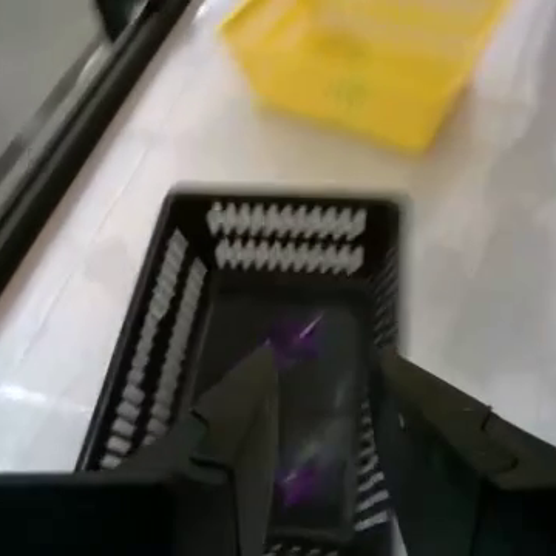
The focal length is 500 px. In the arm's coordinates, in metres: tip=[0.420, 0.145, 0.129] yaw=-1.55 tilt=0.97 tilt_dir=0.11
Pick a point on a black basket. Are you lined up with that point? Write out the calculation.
Black basket: at (266, 263)
Where the gripper would land if it went straight down: (341, 496)
Gap right in the image ~ -0.032 m
Gap up in the image ~ 0.112 m
Image right, in the arm's axes = (cos(yaw), sin(yaw)) = (cos(-1.55), sin(-1.55)) = (0.021, -1.000)
Image up, in the arm's axes = (-sin(yaw), cos(yaw)) = (1.000, 0.021)
Move = gap right * image right + gap up * image up = -0.032 * (0.021, -1.000) + 0.112 * (1.000, 0.021) = (0.111, 0.034) m
Target = tip + move = (0.420, 0.145) + (0.111, 0.034) = (0.531, 0.179) m
Length of the move = sqrt(0.111**2 + 0.034**2) = 0.116 m
Lined up (within 0.02 m)? 0.116 >= 0.02, so no
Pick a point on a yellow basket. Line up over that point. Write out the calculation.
Yellow basket: at (300, 37)
Where the gripper would land if it went straight down: (341, 496)
Gap right in the image ~ -0.009 m
Gap up in the image ~ 0.310 m
Image right, in the arm's axes = (cos(yaw), sin(yaw)) = (cos(-1.55), sin(-1.55)) = (0.021, -1.000)
Image up, in the arm's axes = (-sin(yaw), cos(yaw)) = (1.000, 0.021)
Move = gap right * image right + gap up * image up = -0.009 * (0.021, -1.000) + 0.310 * (1.000, 0.021) = (0.310, 0.016) m
Target = tip + move = (0.420, 0.145) + (0.310, 0.016) = (0.730, 0.161) m
Length of the move = sqrt(0.310**2 + 0.016**2) = 0.310 m
Already lined up (within 0.02 m)? 0.310 >= 0.02, so no
